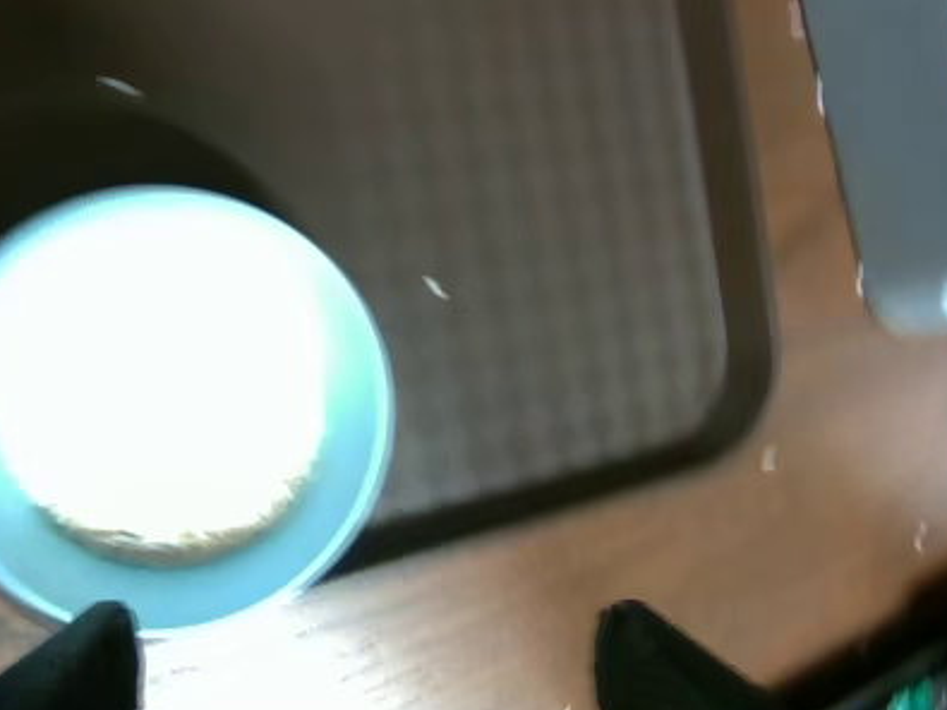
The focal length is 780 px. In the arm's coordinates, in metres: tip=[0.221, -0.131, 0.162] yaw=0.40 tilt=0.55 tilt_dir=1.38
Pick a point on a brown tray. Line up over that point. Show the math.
Brown tray: at (456, 92)
Spot straight below the gripper: (202, 468)
Gap right in the picture ≈ 0.089 m
Gap up in the picture ≈ 0.132 m
Picture right, in the arm's axes = (cos(yaw), sin(yaw)) = (cos(0.40), sin(0.40)) = (0.921, 0.389)
Picture up, in the arm's axes = (-sin(yaw), cos(yaw)) = (-0.389, 0.921)
Move = gap right × picture right + gap up × picture up = 0.089 × (0.921, 0.389) + 0.132 × (-0.389, 0.921) = (0.031, 0.156) m
New position = tip + move = (0.221, -0.131) + (0.031, 0.156) = (0.252, 0.025) m
Distance to move = √(0.031² + 0.156²) = 0.159 m
Lined up to begin with (within 0.02 m)? 0.159 ≥ 0.02, so no
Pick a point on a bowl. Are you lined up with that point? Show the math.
Bowl: at (53, 572)
Spot straight below the gripper: (202, 468)
Gap right in the picture ≈ -0.042 m
Gap up in the picture ≈ -0.023 m
Picture right, in the arm's axes = (cos(yaw), sin(yaw)) = (cos(0.40), sin(0.40)) = (0.921, 0.389)
Picture up, in the arm's axes = (-sin(yaw), cos(yaw)) = (-0.389, 0.921)
Move = gap right × picture right + gap up × picture up = -0.042 × (0.921, 0.389) + (-0.023) × (-0.389, 0.921) = (-0.030, -0.038) m
New position = tip + move = (0.221, -0.131) + (-0.030, -0.038) = (0.191, -0.169) m
Distance to move = √((-0.030)² + (-0.038)²) = 0.048 m
Lined up (within 0.02 m)? 0.048 ≥ 0.02, so no
